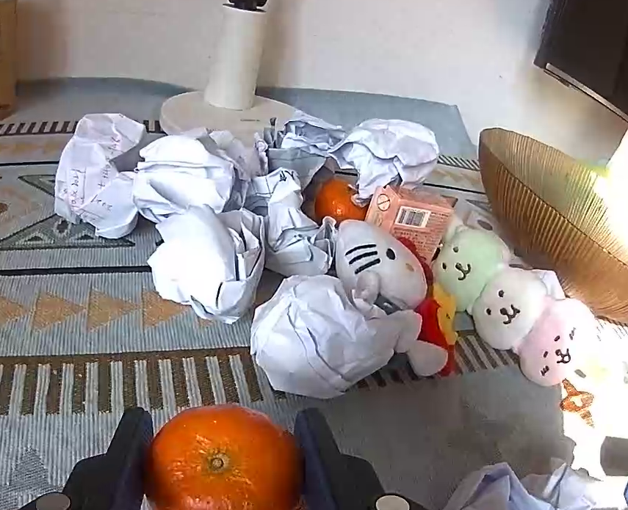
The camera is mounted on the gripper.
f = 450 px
Between the spot at (40, 434) and the spot at (426, 124), the one closer to the camera is the spot at (40, 434).
The photo places the spot at (543, 98) at a depth of 625 mm.
The Euclidean distance from the spot at (487, 252) to the spot at (166, 348) measures 189 mm.
Of the spot at (166, 348) and the spot at (399, 271), the one with the larger depth is the spot at (399, 271).
From the camera's viewpoint, the farther of the spot at (487, 252) and the spot at (493, 139) is the spot at (493, 139).
Measured in 3D, the distance from the spot at (543, 98) to the spot at (40, 434) is 753 mm.
The segment joining the spot at (426, 124) and the spot at (399, 271) has a length of 391 mm.
